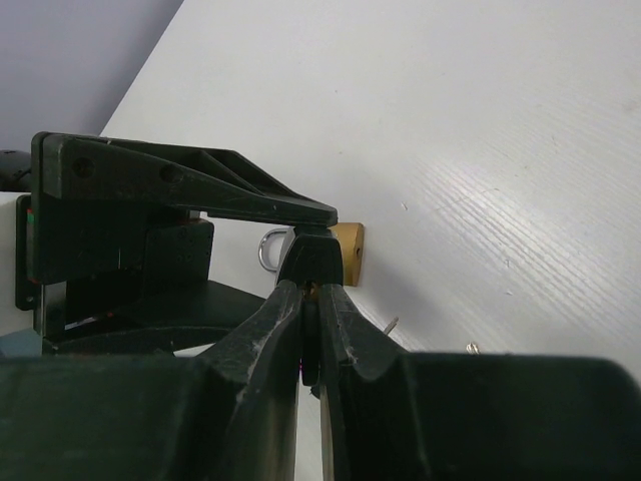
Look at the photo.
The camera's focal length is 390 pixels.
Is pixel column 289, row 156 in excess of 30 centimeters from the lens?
Yes
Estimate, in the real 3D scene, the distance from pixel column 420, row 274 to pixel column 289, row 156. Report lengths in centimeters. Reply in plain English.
Measured in 3D, the distance from pixel column 420, row 274 to pixel column 289, row 156 is 19.0 centimeters.
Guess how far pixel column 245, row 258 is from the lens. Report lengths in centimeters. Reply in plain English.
The camera is separated from pixel column 245, row 258 by 42.5 centimeters.
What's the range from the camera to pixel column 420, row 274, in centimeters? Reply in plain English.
Pixel column 420, row 274 has a depth from the camera of 32.3 centimeters.
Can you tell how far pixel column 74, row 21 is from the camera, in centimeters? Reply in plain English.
Looking through the camera, pixel column 74, row 21 is about 56.0 centimeters away.
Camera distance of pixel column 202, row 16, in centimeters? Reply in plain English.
From the viewpoint of this photo, pixel column 202, row 16 is 55.4 centimeters away.
